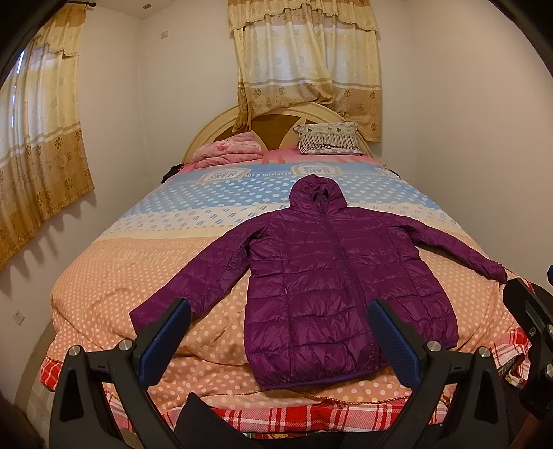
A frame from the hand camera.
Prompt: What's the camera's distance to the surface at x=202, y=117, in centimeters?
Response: Roughly 178.6 cm.

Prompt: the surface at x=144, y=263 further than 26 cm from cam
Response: yes

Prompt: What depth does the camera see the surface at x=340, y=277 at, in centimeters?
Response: Looks like 39.4 cm.

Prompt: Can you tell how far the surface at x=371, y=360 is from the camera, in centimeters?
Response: The depth is 25.6 cm.

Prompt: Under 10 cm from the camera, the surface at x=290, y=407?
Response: no

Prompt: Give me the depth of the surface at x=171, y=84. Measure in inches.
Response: Roughly 62.0 in.

